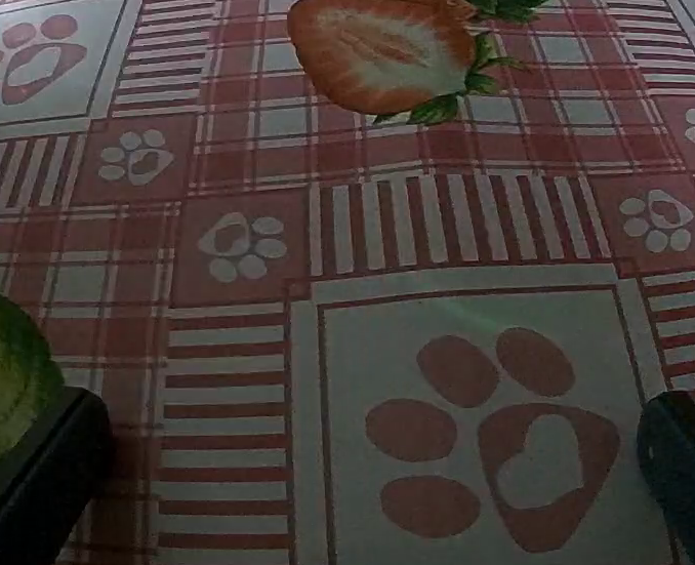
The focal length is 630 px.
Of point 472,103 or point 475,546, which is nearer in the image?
point 475,546

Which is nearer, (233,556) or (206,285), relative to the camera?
(233,556)

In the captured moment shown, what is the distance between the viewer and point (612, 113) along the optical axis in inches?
6.13

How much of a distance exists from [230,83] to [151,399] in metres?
0.089

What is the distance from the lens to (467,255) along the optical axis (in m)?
0.134

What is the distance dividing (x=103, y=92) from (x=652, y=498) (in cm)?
17.0

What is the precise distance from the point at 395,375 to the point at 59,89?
0.420ft

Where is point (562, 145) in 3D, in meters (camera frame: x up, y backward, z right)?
(0.034, -0.150, 0.054)

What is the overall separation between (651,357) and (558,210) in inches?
1.60

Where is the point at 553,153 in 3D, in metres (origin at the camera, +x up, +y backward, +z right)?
(0.031, -0.149, 0.051)

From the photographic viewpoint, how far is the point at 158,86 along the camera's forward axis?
0.165 metres

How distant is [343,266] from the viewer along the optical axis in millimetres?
135

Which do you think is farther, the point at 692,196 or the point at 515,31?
the point at 515,31

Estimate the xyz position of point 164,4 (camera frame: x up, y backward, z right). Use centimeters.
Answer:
(8.8, -18.5, -6.0)

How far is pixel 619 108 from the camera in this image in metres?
0.156

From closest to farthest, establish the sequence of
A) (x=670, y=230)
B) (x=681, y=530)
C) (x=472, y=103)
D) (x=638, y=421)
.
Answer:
(x=681, y=530), (x=638, y=421), (x=670, y=230), (x=472, y=103)

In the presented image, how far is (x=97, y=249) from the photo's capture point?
139 millimetres

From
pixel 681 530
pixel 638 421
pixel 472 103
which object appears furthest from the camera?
pixel 472 103

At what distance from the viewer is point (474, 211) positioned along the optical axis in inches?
5.51

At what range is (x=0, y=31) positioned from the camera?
0.605ft

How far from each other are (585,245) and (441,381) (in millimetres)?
47

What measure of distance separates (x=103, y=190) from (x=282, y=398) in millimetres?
71

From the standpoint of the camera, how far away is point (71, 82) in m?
0.168
